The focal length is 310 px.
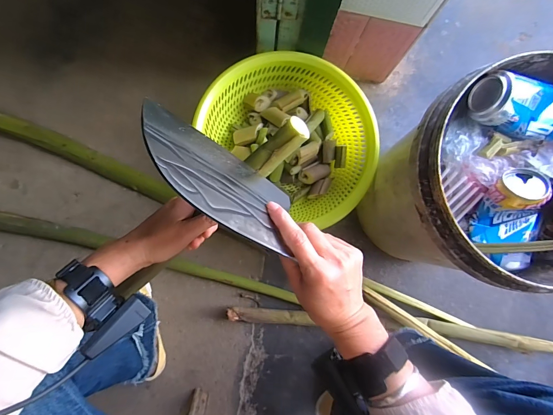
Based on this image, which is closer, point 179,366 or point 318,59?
point 318,59

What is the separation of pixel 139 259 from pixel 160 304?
1.375 ft

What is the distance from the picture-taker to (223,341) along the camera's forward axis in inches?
27.73

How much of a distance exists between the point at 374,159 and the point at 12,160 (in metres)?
0.819

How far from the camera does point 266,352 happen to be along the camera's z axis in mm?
712

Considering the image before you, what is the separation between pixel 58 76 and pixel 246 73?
479 millimetres

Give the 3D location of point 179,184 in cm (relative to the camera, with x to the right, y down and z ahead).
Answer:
(-7.1, -1.6, 22.7)

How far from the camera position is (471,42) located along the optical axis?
0.817 m

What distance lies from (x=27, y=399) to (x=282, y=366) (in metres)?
0.526

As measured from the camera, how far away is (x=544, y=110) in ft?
1.470

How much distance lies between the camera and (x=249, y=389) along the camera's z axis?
2.298 ft

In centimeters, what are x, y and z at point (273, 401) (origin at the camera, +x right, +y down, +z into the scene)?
(-0.7, 43.0, 69.9)

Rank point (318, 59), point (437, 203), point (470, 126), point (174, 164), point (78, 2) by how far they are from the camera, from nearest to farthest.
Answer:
1. point (174, 164)
2. point (437, 203)
3. point (470, 126)
4. point (318, 59)
5. point (78, 2)

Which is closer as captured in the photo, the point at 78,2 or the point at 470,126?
the point at 470,126

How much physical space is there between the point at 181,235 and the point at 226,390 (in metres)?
0.520

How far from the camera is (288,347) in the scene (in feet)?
2.323

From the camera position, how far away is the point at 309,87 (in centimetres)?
70.0

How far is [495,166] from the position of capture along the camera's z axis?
0.438 metres

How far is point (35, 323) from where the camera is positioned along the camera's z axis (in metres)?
0.265

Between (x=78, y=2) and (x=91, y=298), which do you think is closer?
(x=91, y=298)

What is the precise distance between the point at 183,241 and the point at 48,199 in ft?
1.900

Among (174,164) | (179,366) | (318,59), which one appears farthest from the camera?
(179,366)

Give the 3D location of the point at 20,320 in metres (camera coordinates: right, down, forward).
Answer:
(-0.216, 0.095, 0.259)
